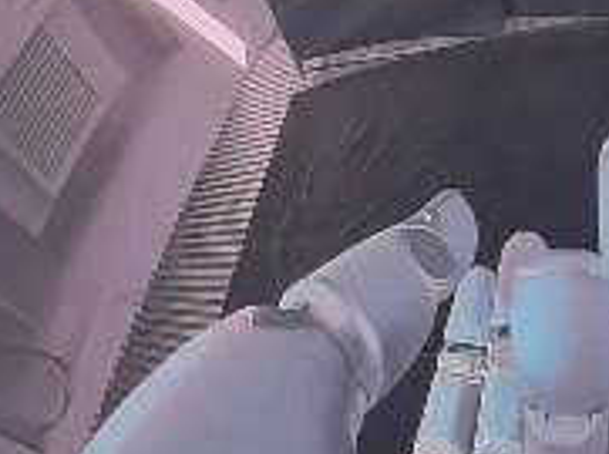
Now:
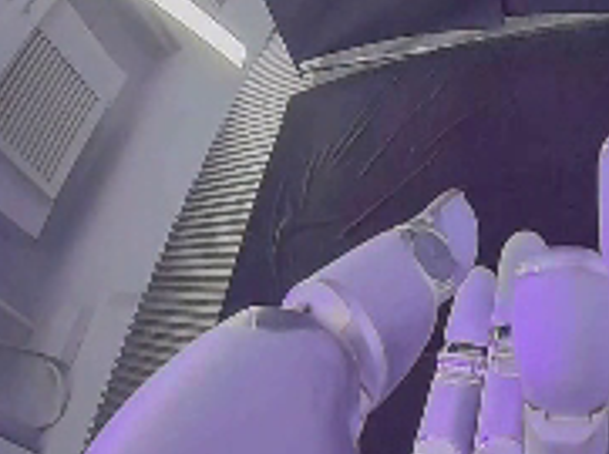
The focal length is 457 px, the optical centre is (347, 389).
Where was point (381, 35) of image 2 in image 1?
[384, 34]
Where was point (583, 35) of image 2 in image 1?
[585, 34]
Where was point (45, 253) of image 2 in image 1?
[47, 253]
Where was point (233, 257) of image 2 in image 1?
[236, 256]
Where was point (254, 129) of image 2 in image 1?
[253, 128]
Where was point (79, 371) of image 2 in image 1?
[81, 370]
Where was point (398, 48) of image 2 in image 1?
[398, 48]
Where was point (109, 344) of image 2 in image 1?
[111, 343]
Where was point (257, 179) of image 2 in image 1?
[258, 178]
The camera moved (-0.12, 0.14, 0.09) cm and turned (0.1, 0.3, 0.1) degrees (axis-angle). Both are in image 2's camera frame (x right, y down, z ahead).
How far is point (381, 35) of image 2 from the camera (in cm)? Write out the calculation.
In image 1: (384, 34)
Lens distortion: too large to triangulate
Depth by eye: about 113.3 cm
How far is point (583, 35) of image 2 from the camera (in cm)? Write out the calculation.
In image 1: (585, 34)
Lens distortion: too large to triangulate
Depth by eye: about 90.1 cm
